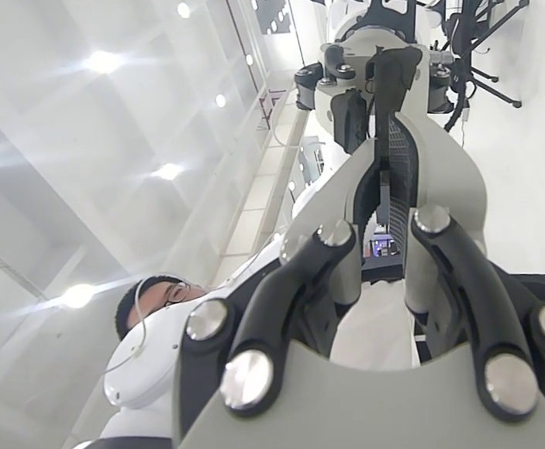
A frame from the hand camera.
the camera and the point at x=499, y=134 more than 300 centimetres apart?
No.
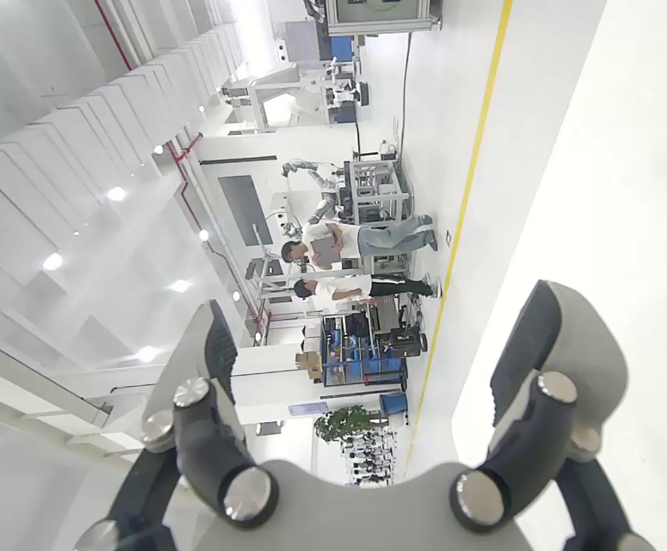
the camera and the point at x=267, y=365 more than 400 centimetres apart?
Yes.
